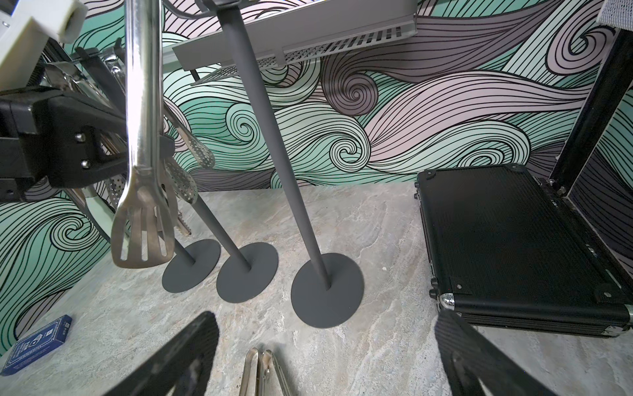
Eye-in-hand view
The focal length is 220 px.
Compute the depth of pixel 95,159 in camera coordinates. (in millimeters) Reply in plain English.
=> Somewhere near 195 mm.
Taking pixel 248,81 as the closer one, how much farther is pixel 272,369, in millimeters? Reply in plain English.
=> That's about 139 mm.
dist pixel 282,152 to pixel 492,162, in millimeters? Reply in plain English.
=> It comes to 538 mm.
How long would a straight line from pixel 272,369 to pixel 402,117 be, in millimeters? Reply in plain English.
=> Straight line: 533 mm.
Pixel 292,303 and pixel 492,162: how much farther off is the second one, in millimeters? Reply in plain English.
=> Looks like 123 mm.
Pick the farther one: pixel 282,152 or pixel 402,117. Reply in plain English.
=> It would be pixel 402,117.
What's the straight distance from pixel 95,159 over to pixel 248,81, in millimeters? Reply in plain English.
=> I'd say 148 mm.
